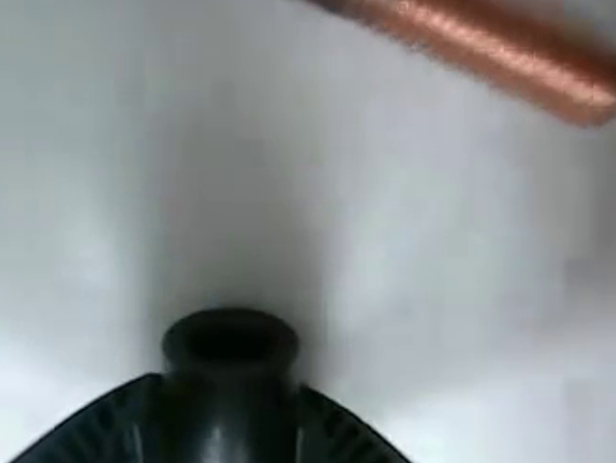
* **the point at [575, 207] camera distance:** 11.3 centimeters
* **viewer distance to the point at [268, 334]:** 12.3 centimeters
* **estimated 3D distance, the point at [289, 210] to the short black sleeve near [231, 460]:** 3.6 centimeters
